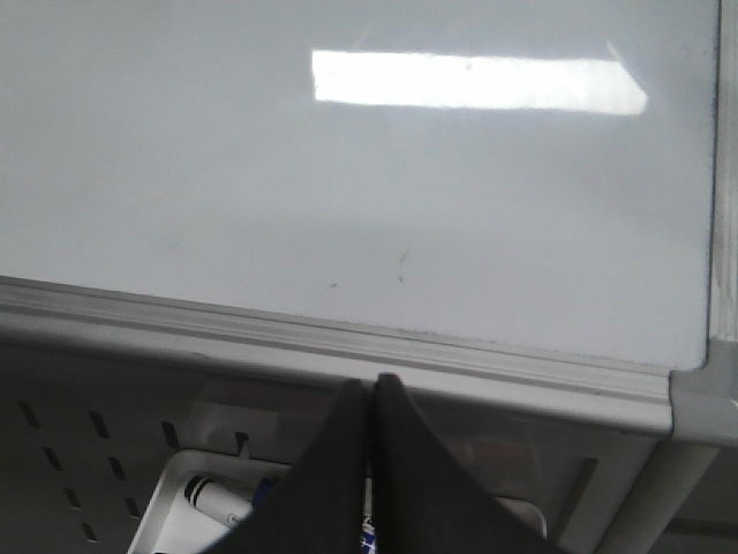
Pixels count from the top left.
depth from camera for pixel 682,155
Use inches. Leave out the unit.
8.1
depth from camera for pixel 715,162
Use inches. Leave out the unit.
8.0
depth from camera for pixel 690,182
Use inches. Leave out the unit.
8.0
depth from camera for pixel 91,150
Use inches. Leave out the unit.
8.4
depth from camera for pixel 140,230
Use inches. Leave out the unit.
8.2
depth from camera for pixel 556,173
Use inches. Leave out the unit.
8.0
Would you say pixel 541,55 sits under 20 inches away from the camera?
yep
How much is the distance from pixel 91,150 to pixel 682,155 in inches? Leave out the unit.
8.5
